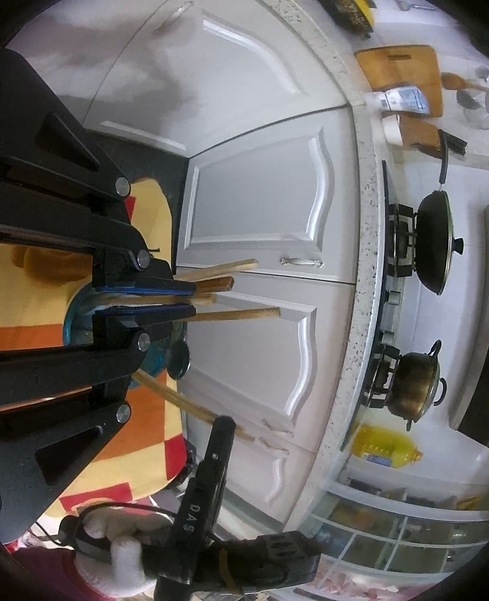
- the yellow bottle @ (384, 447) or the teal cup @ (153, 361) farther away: The yellow bottle
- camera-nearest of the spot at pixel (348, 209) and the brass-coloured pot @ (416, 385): The spot at pixel (348, 209)
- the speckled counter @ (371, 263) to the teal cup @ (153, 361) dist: 39.5 cm
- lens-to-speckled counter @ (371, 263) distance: 38.5 cm
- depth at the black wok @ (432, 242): 45.1 cm
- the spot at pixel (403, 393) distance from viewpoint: 52.9 cm
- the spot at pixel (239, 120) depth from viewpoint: 53.3 cm
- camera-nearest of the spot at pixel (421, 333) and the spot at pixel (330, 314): The spot at pixel (330, 314)
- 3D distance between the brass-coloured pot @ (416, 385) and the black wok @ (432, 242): 40.8 cm
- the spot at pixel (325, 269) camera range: 47.4 cm
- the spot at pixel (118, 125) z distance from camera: 51.1 cm
